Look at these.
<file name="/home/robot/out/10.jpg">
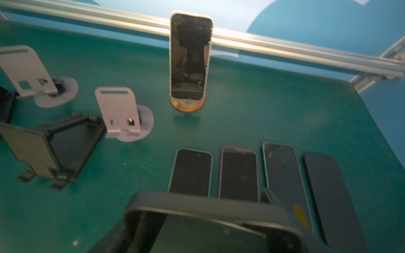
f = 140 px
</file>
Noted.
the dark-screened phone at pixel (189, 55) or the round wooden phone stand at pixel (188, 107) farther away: round wooden phone stand
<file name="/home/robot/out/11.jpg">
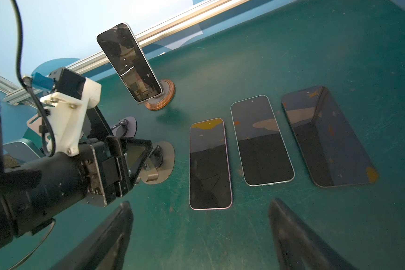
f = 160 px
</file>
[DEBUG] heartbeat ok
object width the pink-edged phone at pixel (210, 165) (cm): 7.0
